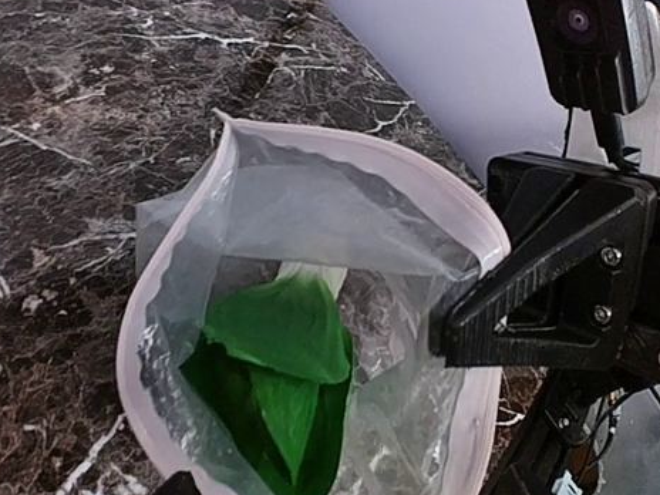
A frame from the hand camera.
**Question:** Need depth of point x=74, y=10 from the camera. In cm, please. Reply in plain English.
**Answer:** 43.9 cm or so.

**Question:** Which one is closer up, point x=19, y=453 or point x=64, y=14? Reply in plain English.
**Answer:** That would be point x=19, y=453.

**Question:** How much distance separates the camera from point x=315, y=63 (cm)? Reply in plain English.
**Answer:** It's about 62.8 cm away.

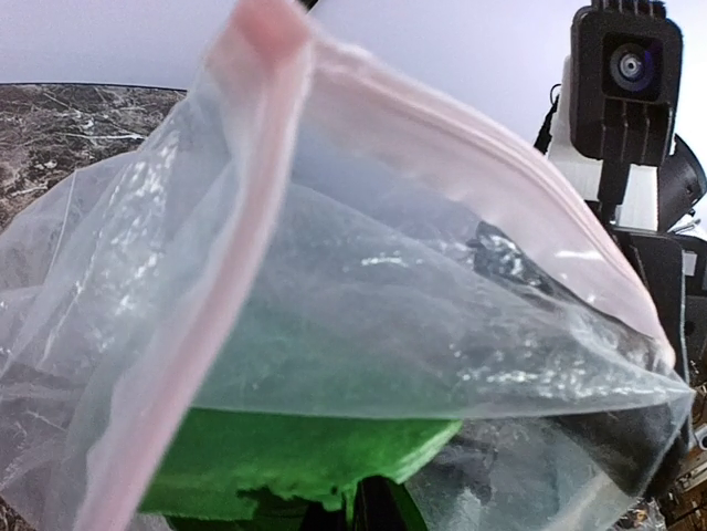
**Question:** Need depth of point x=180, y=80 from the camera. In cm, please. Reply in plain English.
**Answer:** 62.1 cm or so.

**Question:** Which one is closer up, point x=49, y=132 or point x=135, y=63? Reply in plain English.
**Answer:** That would be point x=49, y=132.

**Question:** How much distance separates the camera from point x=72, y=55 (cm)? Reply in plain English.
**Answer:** It's about 39.5 cm away.

